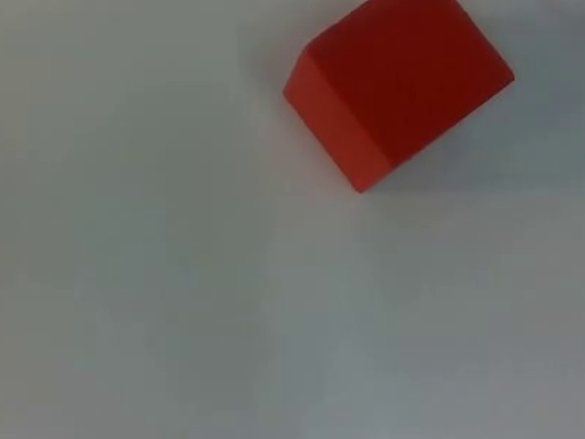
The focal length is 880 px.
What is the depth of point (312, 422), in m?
0.31
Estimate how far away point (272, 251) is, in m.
0.32
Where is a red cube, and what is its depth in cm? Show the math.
Position in the image: (406, 65)
Opposite edges: (315, 134), (470, 17)
Apparent span = sqrt((470 - 315)**2 + (134 - 17)**2) = 194 px
Physical span ~ 6.4 cm
Distance = focal length * physical span / apparent span = 880 * 6.4 / 194 = 29.0 cm
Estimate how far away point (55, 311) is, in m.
0.31
